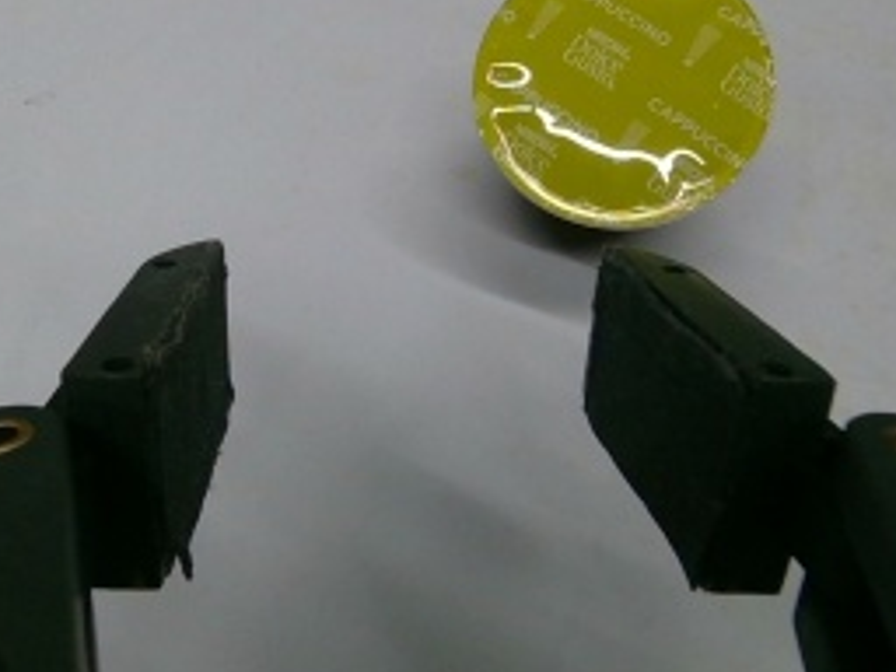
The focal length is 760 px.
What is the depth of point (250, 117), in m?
0.190
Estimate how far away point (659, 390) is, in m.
0.084
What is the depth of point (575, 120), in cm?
13.8
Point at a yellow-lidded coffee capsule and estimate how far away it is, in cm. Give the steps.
Pixel: (628, 85)
Edges: (490, 152), (756, 19)
Apparent size = sqrt((756 - 490)^2 + (152 - 19)^2) = 297 px
Real size: about 5.3 cm
Distance = focal length * real size / apparent size = 760 * 5.3 / 297 = 13.6 cm
